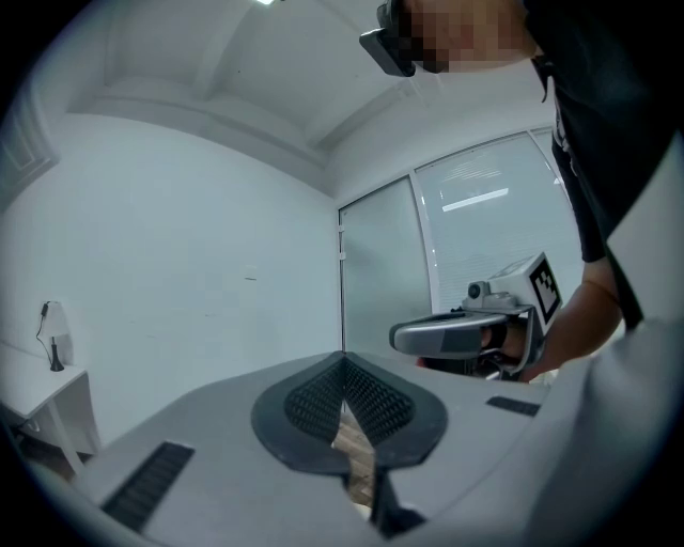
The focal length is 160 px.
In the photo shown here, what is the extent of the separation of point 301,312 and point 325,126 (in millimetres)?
2444

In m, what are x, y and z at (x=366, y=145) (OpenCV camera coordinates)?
(0.325, -1.707, 1.829)

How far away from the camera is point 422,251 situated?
1249 millimetres

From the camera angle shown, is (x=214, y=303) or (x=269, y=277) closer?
(x=214, y=303)

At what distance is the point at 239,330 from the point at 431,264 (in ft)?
5.042

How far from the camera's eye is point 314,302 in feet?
5.080

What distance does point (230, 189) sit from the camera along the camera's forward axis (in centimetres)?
109.9

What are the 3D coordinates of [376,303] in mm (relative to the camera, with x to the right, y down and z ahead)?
(329, 297, 1484)

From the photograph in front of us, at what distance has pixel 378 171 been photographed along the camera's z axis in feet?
5.390

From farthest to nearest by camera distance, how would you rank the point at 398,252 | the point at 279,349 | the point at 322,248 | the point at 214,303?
the point at 322,248 > the point at 398,252 > the point at 279,349 > the point at 214,303

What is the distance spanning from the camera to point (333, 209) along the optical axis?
1.979 metres

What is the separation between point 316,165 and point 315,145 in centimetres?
34.8

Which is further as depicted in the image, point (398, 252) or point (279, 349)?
point (398, 252)

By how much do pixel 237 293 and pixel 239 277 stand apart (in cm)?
12.2

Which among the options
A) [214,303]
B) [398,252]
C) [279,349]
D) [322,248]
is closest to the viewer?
[214,303]

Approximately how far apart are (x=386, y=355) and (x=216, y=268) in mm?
1554

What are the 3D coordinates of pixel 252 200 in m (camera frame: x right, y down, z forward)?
(-0.781, -0.635, 1.242)

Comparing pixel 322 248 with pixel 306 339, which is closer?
pixel 306 339

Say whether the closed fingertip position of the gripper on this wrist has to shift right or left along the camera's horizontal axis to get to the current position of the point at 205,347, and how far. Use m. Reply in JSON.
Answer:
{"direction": "left", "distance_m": 0.917}

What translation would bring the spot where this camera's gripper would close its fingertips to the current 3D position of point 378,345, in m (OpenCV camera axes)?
(0.337, 0.629, 1.297)

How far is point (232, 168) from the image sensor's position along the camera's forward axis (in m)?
1.115

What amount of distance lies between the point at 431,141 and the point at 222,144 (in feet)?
7.071

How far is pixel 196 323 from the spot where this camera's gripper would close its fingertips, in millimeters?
1234

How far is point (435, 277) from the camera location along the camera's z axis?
1.149 metres

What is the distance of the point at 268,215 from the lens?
1.339 metres

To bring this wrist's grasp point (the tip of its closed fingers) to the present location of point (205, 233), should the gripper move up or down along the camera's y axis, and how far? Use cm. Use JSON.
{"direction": "up", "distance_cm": 33.7}

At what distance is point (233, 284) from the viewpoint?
1055mm
